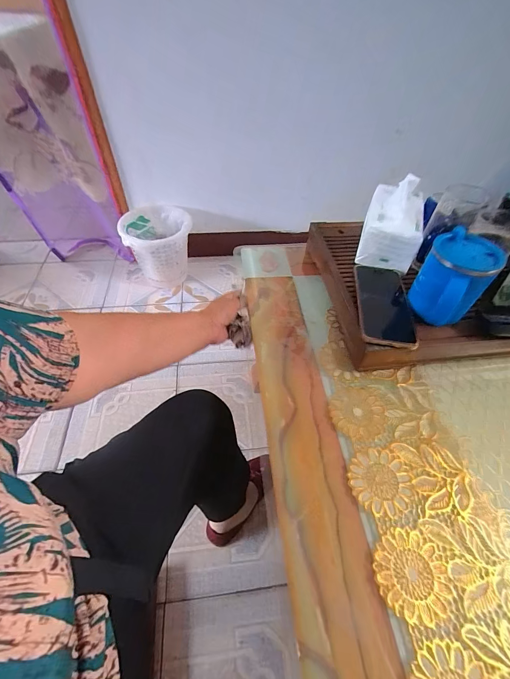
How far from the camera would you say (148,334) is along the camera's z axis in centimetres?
38.8

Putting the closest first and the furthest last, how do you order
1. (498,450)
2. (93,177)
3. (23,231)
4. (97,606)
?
(97,606)
(498,450)
(93,177)
(23,231)

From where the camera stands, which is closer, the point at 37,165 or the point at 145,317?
the point at 145,317

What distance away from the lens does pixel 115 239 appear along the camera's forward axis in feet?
4.555

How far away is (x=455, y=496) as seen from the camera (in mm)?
356

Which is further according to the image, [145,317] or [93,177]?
[93,177]

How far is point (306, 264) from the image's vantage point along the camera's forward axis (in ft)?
2.048

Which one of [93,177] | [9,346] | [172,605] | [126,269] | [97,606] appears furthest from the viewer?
[126,269]

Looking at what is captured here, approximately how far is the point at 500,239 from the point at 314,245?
302mm

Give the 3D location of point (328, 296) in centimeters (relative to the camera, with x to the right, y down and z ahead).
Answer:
(13.5, -7.9, 54.9)

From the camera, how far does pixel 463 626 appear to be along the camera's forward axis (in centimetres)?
28.5

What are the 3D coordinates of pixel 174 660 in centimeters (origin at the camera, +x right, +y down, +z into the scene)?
(-15.6, 62.2, 58.1)

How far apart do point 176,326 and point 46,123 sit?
0.992 m

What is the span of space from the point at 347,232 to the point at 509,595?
0.568 meters

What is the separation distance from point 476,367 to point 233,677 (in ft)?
2.380

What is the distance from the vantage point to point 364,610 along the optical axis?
0.964 ft

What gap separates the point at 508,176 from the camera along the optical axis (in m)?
1.118

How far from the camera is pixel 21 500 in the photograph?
202 millimetres

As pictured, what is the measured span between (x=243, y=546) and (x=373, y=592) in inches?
18.85

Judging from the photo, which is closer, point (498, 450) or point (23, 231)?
point (498, 450)

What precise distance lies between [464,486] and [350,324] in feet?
0.863

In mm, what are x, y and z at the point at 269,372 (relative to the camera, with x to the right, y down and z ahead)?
(22, 52, 468)

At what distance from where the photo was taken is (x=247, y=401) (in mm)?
950
